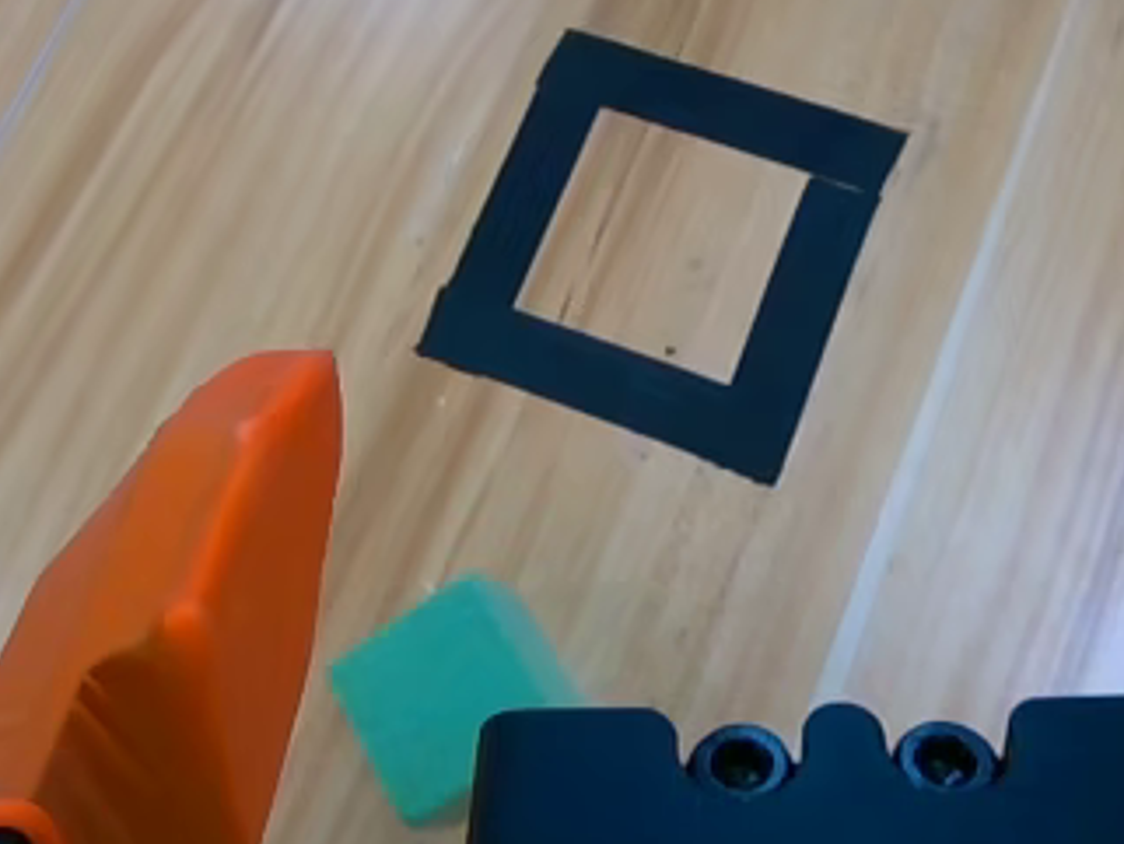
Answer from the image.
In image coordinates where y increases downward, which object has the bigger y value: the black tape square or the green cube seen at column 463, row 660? The green cube
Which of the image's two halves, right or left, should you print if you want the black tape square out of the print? Left
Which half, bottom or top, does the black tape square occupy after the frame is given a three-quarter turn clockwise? Top
